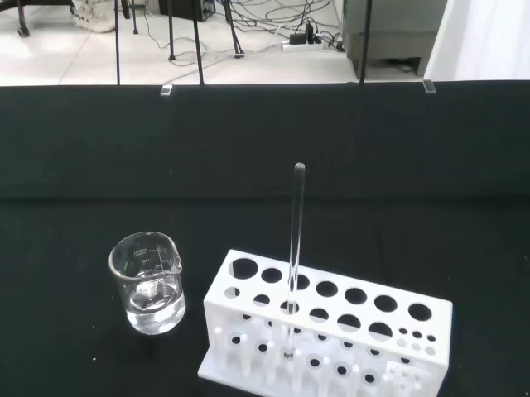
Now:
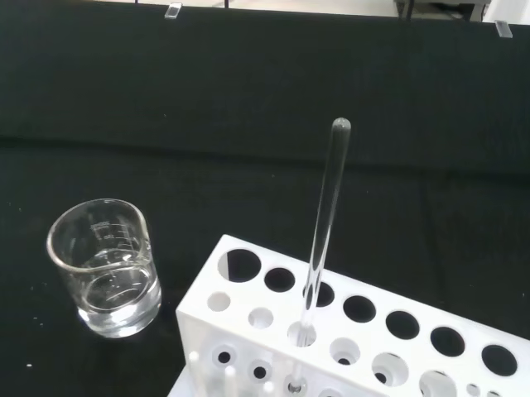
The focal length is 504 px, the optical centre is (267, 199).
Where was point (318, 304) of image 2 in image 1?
[298, 288]
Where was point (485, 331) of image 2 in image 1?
[410, 295]
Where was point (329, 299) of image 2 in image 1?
[305, 285]
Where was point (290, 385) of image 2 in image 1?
[285, 353]
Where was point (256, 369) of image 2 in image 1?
[260, 345]
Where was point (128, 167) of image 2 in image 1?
[148, 213]
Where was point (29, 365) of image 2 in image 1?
[95, 358]
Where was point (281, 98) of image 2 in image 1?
[260, 152]
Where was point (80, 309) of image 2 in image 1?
[130, 314]
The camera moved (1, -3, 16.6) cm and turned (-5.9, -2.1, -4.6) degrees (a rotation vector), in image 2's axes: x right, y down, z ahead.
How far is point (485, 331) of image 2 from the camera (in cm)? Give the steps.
In image 1: (410, 295)
Lens distortion: small
Without the rotation = (410, 295) rotated by (5.9, 2.1, 4.6) degrees = (422, 255)
Disparity in y = 255 − 331 = -76 px
Pixels from centre = 255 − 199 = 56 px
Depth = (focal length × move down − pixels from centre × move ahead) ÷ disparity = (504 × (-3) − 56 × 16.6) ÷ (-76) = (-1512 − 929.6) ÷ (-76) = -2441.6 ÷ (-76) = 32.1 cm
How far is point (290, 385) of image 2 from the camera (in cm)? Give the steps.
In image 1: (285, 353)
Lens distortion: small
Without the rotation = (285, 353) rotated by (5.9, 2.1, 4.6) degrees = (293, 300)
Disparity in y = 300 − 385 = -85 px
Pixels from centre = 300 − 199 = 101 px
Depth = (focal length × move down − pixels from centre × move ahead) ÷ disparity = (504 × (-3) − 101 × 16.6) ÷ (-85) = (-1512 − 1676.6) ÷ (-85) = -3188.6 ÷ (-85) = 37.5 cm
